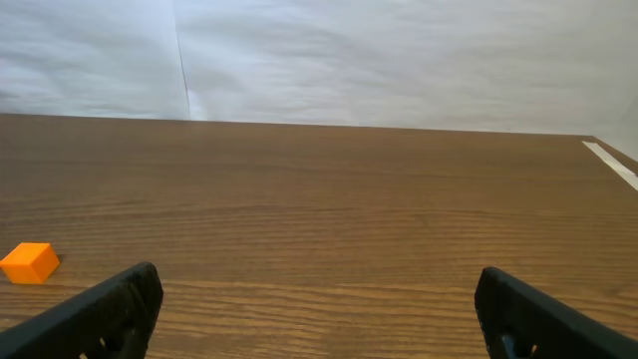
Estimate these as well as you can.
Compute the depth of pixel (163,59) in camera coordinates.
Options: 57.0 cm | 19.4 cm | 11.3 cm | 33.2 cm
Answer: 57.0 cm
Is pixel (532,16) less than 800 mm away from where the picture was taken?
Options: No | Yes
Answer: Yes
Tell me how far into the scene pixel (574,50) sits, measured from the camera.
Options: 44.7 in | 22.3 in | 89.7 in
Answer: 22.3 in
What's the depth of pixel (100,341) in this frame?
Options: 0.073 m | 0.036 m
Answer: 0.073 m
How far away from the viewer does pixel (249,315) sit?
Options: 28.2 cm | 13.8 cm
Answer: 28.2 cm
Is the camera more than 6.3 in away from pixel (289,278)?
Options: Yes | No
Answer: Yes
